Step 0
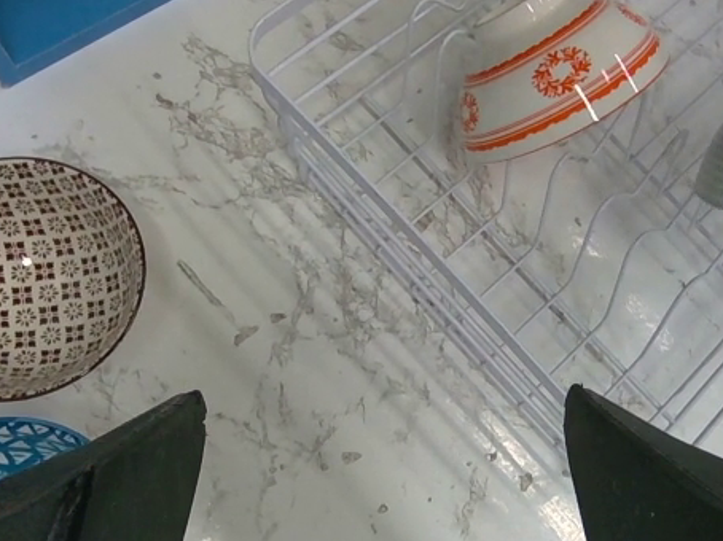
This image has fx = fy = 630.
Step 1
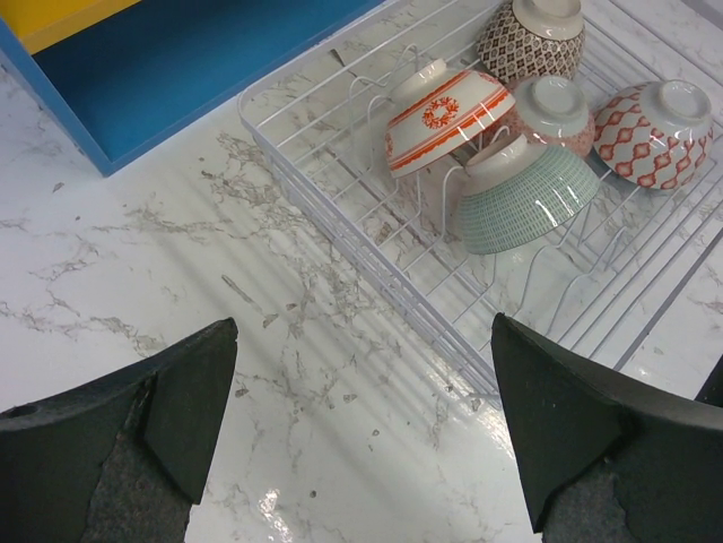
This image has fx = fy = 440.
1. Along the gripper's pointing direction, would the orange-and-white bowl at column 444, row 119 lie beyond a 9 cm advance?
yes
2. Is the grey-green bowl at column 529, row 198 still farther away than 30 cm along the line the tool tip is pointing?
no
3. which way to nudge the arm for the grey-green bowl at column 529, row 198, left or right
right
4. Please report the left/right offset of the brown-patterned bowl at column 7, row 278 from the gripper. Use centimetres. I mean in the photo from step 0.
left by 20.1 cm
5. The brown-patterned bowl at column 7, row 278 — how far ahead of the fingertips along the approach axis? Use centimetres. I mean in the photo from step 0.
~14.9 cm
